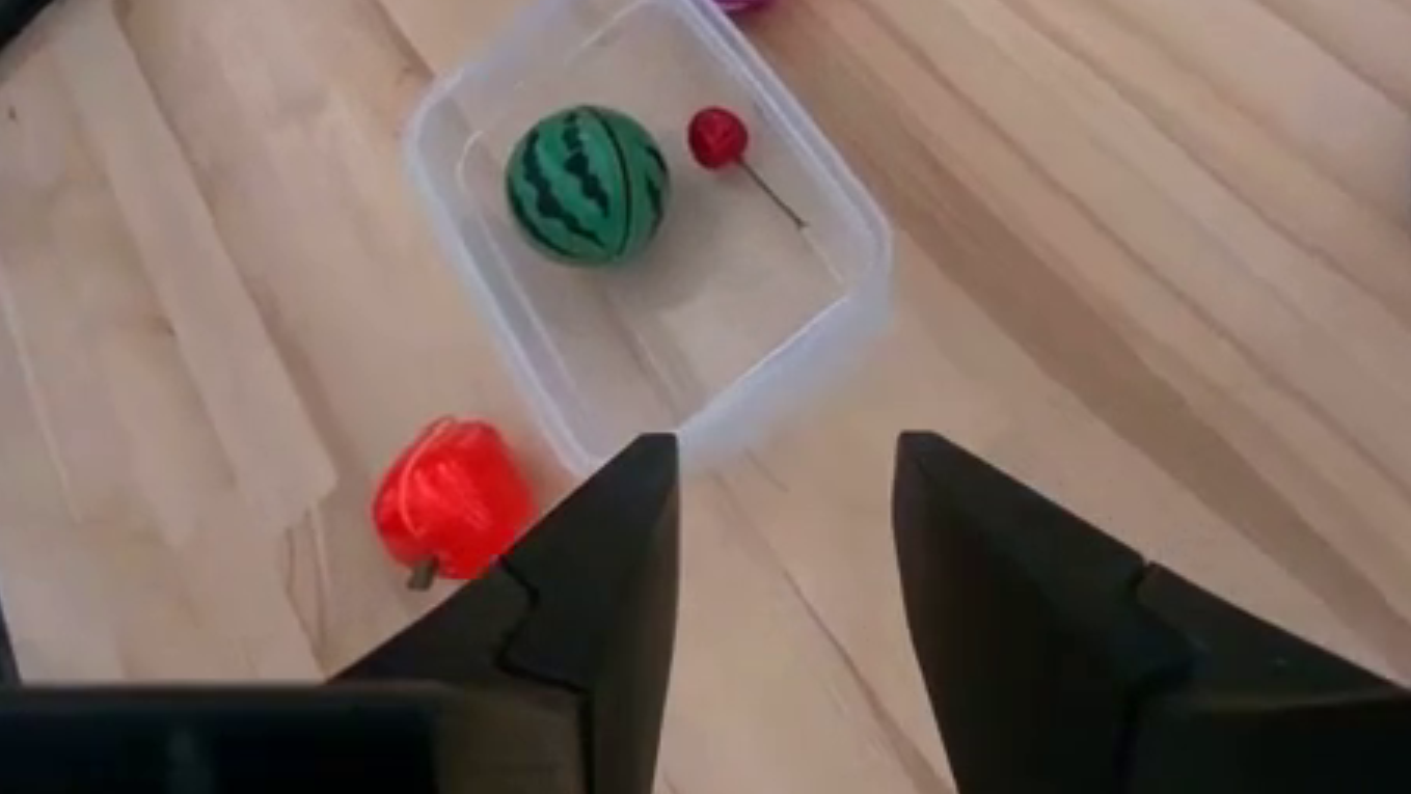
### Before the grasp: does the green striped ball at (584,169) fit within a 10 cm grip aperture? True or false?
True

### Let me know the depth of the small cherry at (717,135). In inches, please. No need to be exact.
16 in.

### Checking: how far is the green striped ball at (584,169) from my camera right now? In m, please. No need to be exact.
The camera is 0.36 m from the green striped ball at (584,169).

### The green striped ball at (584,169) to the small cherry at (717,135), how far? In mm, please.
They're about 63 mm apart.

